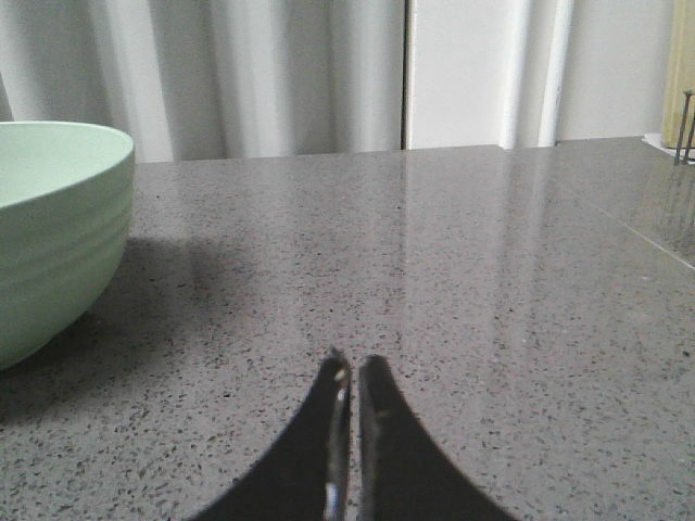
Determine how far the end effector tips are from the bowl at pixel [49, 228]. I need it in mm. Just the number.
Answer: 163
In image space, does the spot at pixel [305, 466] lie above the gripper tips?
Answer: no
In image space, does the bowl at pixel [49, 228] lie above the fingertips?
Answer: yes
